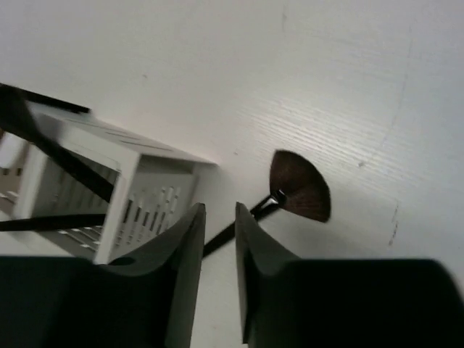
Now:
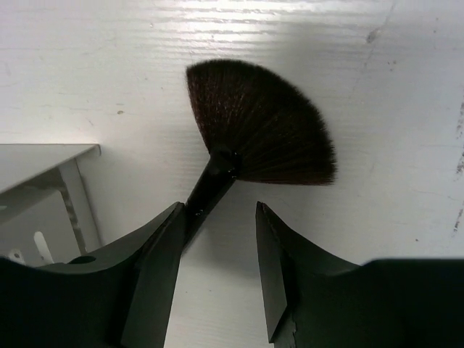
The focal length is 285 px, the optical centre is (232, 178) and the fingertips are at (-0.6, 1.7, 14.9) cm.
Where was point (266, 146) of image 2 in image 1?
[300, 196]
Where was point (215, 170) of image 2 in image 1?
[271, 198]
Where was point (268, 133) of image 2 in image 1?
[303, 192]
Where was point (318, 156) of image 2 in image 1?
[324, 209]
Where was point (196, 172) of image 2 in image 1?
[260, 197]
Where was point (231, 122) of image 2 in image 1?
[287, 181]
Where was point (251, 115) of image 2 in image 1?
[299, 181]
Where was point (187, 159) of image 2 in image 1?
[258, 189]
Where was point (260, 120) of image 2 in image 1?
[302, 185]
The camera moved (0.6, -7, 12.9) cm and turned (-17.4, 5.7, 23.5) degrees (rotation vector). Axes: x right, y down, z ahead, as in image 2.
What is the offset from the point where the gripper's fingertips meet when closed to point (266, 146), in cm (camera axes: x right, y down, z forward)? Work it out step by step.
Same point in image 1: (300, 196)
Lens distortion: small
Corrected for the turn = (300, 196) rotated by (17.4, -5.7, -23.5) degrees = (257, 87)
Shift in y = 87 − 146 = -59 px
Pixels from centre = 87 − 178 = -91 px
Depth = (focal length × move down − pixels from centre × move ahead) ÷ shift = (285 × (-7) − (-91) × 12.9) ÷ (-59) = (-1995 − (-1173.9)) ÷ (-59) = -821.1 ÷ (-59) = 13.9 cm
Right of the camera = (x − centre x) × depth ÷ focal length = (266 − 232) × 13.9 ÷ 285 = 1.7 cm
Down from the camera = (y − centre y) × depth ÷ focal length = (146 − 178) × 13.9 ÷ 285 = -1.6 cm
Offset = (right, down, depth) − fingertips = (1.7, -1.6, 13.9) − (-0.6, 1.7, 14.9) = (2.3, -3.3, -1.0) cm
Would closing now pinch that exact spot? no
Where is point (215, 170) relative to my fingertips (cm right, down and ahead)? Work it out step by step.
Same point in image 1: (271, 198)
Lens distortion: small
Corrected for the turn = (271, 198) rotated by (17.4, -5.7, -23.5) degrees = (231, 101)
Shift in y = 101 − 170 = -69 px
Pixels from centre = 101 − 178 = -77 px
Depth = (focal length × move down − pixels from centre × move ahead) ÷ shift = (285 × (-7) − (-77) × 12.9) ÷ (-69) = (-1995 − (-993.3)) ÷ (-69) = -1001.7 ÷ (-69) = 14.5 cm
Right of the camera = (x − centre x) × depth ÷ focal length = (215 − 232) × 14.5 ÷ 285 = -0.9 cm
Down from the camera = (y − centre y) × depth ÷ focal length = (170 − 178) × 14.5 ÷ 285 = -0.4 cm
Offset = (right, down, depth) − fingertips = (-0.9, -0.4, 14.5) − (-0.6, 1.7, 14.9) = (-0.3, -2.1, -0.4) cm
Would closing now pinch that exact spot? maybe
